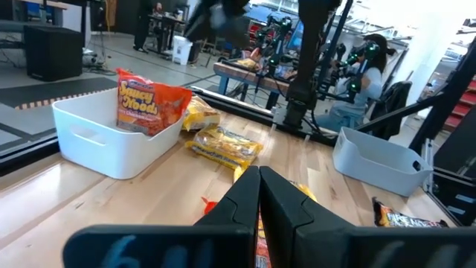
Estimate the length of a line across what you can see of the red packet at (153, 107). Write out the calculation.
True size ≈ 12.7 cm
Opposite edges: (117, 97), (181, 116)
Apparent size = √((181 − 117)² + (116 − 97)²) = 67 px
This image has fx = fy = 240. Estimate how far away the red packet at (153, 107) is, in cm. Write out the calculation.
Depth = focal length × true size / apparent size = 240 × 12.7 / 67 = 45.5 cm
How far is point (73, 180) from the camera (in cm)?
32.4
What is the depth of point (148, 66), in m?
4.763
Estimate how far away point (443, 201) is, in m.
0.717
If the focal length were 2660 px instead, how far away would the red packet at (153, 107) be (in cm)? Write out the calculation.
Depth = focal length × true size / apparent size = 2660 × 12.7 / 67 = 504.2 cm
